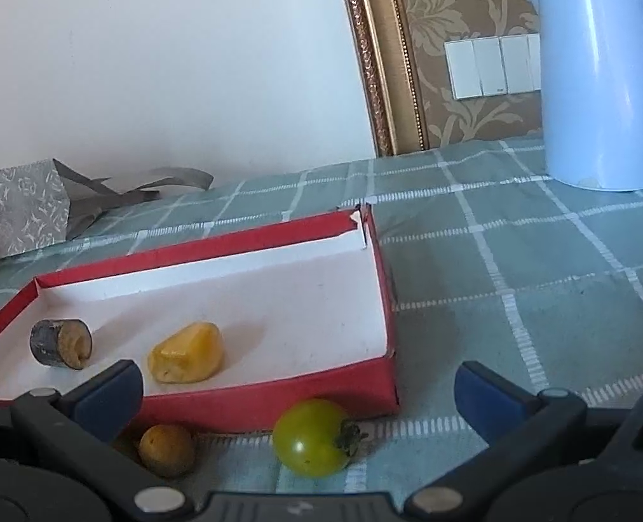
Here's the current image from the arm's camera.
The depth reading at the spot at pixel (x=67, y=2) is 721 mm.
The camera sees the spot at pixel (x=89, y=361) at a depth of 304 mm.
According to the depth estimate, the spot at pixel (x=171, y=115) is 808 mm from the camera.
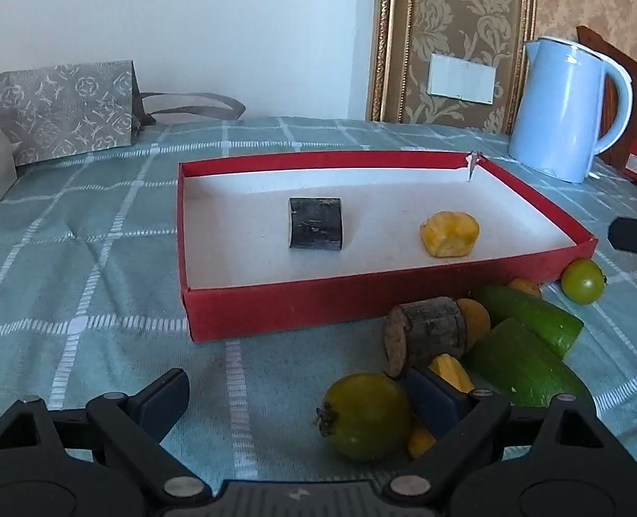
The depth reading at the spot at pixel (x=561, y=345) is 170 mm.
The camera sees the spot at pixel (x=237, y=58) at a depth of 694 mm.
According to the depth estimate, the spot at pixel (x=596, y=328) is 223 mm from the camera.
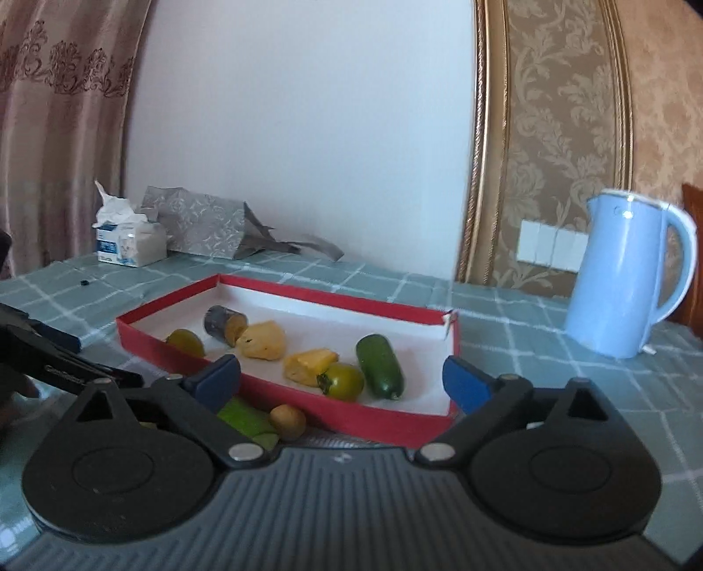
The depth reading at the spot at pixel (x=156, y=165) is 1020 mm.
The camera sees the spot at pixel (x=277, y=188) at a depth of 891 mm.
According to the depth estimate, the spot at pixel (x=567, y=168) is 568 mm from the camera.
